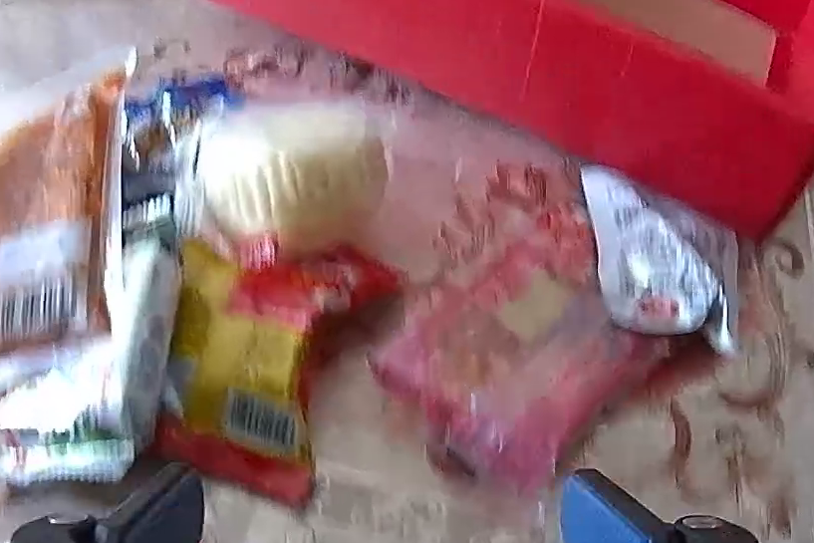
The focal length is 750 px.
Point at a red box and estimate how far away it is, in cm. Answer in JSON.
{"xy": [502, 15], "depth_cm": 26.1}
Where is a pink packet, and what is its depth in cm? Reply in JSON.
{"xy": [512, 334], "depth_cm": 22.1}
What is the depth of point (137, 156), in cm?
24.0
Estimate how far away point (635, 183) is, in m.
0.286
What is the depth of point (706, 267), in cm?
23.8
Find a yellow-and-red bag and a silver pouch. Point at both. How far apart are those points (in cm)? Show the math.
Yellow-and-red bag: at (253, 354), depth ~ 21.5 cm
Silver pouch: at (657, 254), depth ~ 24.4 cm
Offset in the image plane ~ 13.6 cm
Depth offset = 24.4 - 21.5 = 2.9 cm
Total distance = sqrt(offset in the image plane**2 + depth offset**2) = sqrt(13.6**2 + 2.9**2) = 13.9 cm
